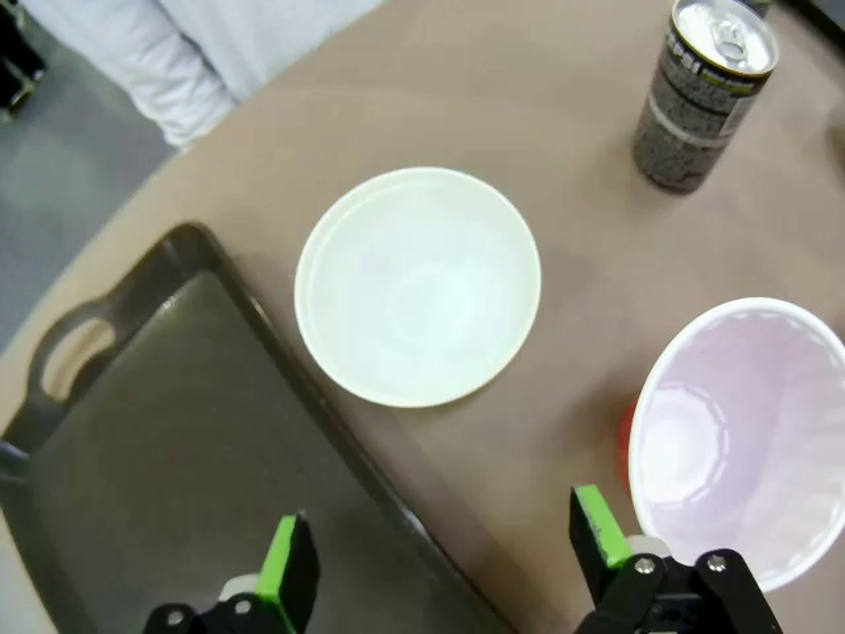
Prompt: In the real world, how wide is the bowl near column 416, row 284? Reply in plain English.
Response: The width across the bowl near column 416, row 284 works out to 11.2 cm.

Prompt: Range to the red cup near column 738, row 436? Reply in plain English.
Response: The camera is separated from the red cup near column 738, row 436 by 20.3 cm.

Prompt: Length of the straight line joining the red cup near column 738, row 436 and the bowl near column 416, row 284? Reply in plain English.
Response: The red cup near column 738, row 436 and the bowl near column 416, row 284 are 18.8 cm apart.

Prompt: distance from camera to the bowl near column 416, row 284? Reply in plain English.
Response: From the lens, the bowl near column 416, row 284 is about 25.1 cm away.

